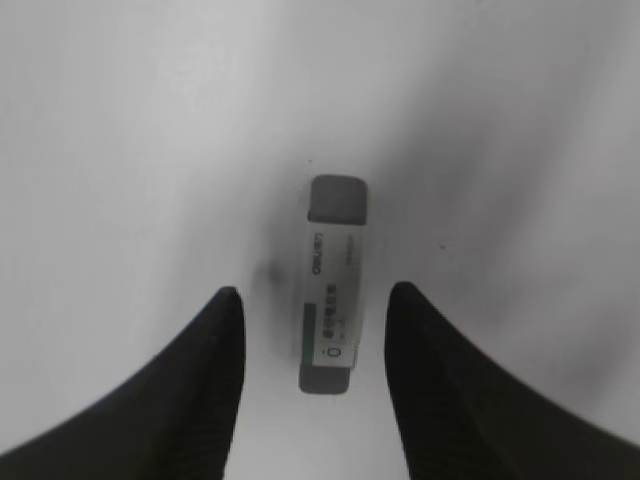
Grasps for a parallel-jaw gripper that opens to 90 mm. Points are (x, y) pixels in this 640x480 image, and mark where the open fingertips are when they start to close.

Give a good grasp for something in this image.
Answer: [[264, 286], [398, 295]]

